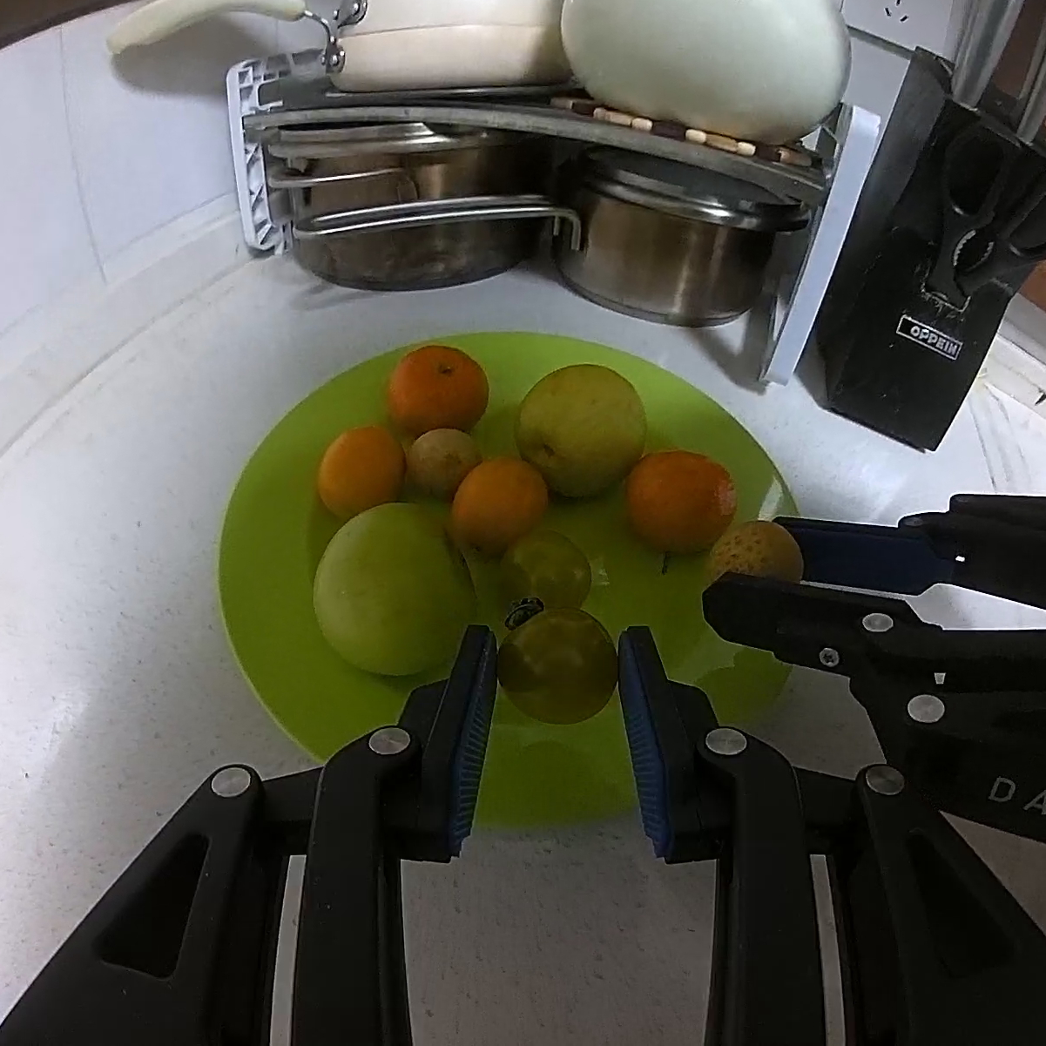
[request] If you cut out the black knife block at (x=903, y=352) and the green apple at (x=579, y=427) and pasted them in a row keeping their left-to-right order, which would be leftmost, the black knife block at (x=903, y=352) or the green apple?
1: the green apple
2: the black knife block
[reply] 1: the green apple
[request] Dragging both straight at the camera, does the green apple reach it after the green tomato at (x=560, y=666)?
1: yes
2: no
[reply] 1: yes
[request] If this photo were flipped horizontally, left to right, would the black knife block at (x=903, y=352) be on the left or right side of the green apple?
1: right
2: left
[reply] 2: left
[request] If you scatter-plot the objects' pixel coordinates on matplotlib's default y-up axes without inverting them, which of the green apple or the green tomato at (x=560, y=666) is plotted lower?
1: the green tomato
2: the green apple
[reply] 2: the green apple
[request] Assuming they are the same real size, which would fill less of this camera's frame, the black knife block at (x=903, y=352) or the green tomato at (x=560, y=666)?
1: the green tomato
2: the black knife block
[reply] 2: the black knife block
